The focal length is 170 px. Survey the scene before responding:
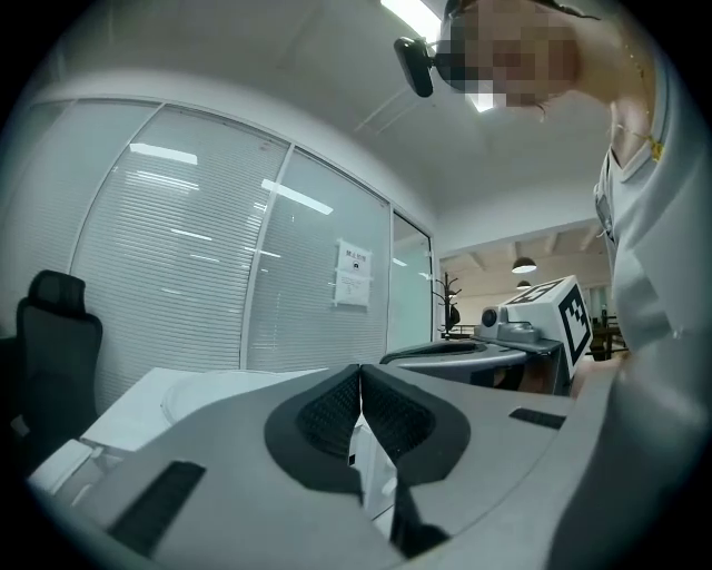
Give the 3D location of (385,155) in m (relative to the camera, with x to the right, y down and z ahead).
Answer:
(0.337, -1.520, 1.690)

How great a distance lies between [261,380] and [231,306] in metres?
0.596

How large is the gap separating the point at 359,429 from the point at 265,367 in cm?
80.1

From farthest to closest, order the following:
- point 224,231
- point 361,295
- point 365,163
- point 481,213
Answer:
point 481,213 > point 365,163 > point 361,295 > point 224,231

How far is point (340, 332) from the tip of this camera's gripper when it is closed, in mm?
1038

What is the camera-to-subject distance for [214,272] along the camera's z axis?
676 millimetres

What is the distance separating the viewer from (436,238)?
2.212 meters

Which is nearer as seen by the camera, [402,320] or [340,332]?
[340,332]

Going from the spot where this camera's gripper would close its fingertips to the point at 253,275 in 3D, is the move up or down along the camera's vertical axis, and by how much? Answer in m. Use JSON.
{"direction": "up", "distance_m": 0.095}

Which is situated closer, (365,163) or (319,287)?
(319,287)

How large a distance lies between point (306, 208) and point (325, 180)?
1.062 ft

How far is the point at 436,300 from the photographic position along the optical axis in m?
1.979

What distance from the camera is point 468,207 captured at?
1955mm

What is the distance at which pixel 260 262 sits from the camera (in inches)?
32.80

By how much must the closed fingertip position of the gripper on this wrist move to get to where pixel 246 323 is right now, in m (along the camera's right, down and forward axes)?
(-0.565, 0.148, 0.635)

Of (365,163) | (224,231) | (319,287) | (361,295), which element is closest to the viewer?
(224,231)

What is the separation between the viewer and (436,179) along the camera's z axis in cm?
236.5

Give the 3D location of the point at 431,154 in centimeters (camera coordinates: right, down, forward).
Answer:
(107.9, -188.8, 197.1)

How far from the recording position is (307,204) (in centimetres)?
104.4

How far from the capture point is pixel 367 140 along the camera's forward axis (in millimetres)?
1528

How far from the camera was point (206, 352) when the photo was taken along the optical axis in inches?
23.87

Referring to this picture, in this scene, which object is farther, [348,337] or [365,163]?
[365,163]

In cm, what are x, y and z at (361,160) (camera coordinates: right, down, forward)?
(3.9, -119.5, 142.0)

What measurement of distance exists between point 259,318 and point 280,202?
704mm

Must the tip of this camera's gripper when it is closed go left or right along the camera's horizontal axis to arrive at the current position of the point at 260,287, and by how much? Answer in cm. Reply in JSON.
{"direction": "left", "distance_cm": 51.8}

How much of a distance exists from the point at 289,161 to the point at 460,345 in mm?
1364

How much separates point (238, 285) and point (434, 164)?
2.928 meters
